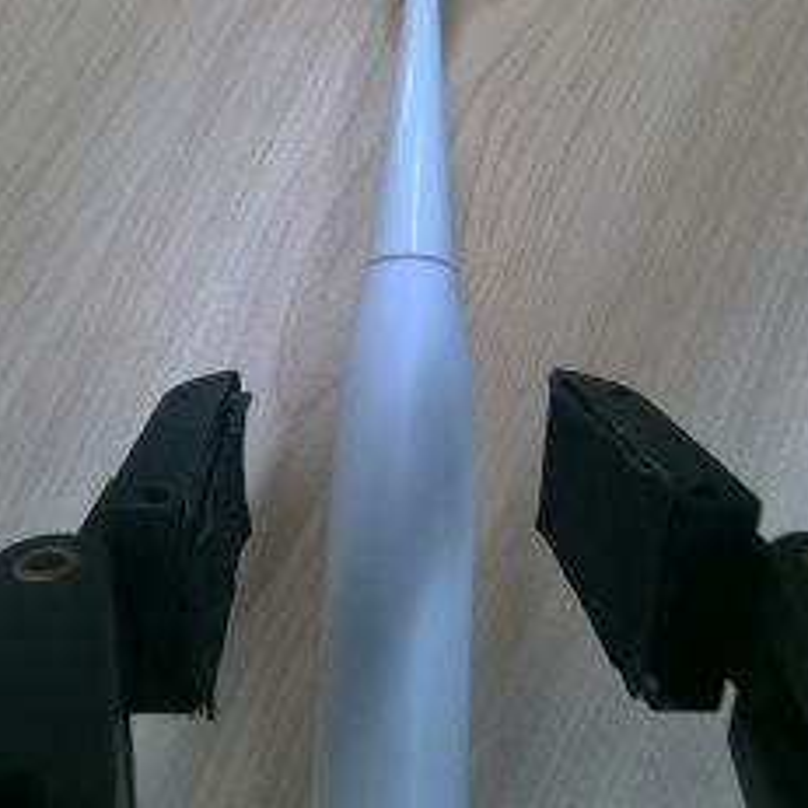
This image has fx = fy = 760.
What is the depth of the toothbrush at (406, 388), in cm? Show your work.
Real size: about 2.1 cm
Edge pixels: (342, 387), (468, 390)
Size in the image = sqrt((468 - 342)^2 + (390 - 387)^2) = 126 px
Depth = focal length * real size / size in the image = 760 * 2.1 / 126 = 12.7 cm
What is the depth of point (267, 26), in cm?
15.6
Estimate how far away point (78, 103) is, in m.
0.152
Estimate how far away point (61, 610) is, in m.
0.063
